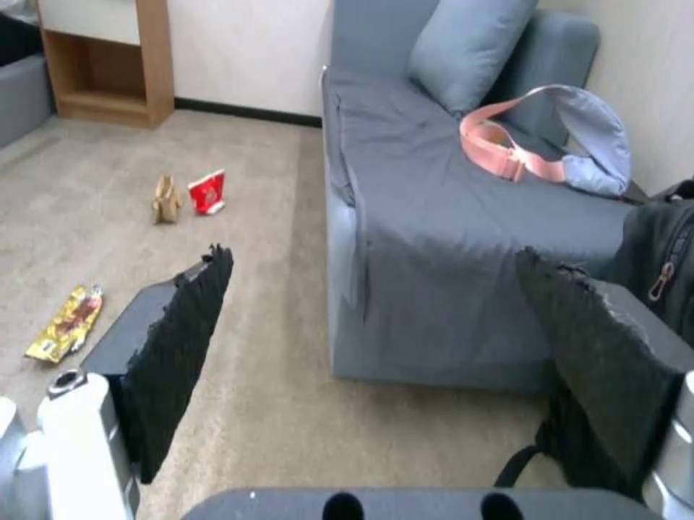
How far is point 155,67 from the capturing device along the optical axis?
5.451 feet

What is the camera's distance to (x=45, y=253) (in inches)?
35.85

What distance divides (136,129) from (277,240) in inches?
38.83

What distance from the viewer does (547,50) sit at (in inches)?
42.81

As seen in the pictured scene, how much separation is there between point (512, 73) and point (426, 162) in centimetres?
65.0

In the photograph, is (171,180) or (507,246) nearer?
(507,246)

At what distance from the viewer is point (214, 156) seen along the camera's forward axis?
1535 millimetres

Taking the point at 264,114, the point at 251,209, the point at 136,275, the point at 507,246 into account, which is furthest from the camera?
the point at 264,114

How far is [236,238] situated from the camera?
1.10 m

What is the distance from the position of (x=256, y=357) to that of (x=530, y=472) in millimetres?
590

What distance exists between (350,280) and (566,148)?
0.85 m

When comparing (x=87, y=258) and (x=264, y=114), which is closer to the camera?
(x=87, y=258)

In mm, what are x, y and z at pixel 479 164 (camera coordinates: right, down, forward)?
(328, -183, 879)

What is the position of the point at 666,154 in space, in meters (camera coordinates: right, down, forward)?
(0.772, -0.196, 0.850)

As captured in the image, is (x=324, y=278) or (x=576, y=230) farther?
(x=324, y=278)

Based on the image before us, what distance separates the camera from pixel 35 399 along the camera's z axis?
62.9cm

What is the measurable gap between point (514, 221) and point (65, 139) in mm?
1682

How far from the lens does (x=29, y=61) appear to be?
1.44 meters

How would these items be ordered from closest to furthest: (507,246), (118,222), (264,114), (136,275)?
1. (507,246)
2. (136,275)
3. (118,222)
4. (264,114)

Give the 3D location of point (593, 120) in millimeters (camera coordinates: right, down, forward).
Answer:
(626, -271, 896)

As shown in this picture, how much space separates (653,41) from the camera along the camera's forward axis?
909mm

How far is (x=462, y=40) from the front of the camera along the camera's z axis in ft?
4.09

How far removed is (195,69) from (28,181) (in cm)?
95.4
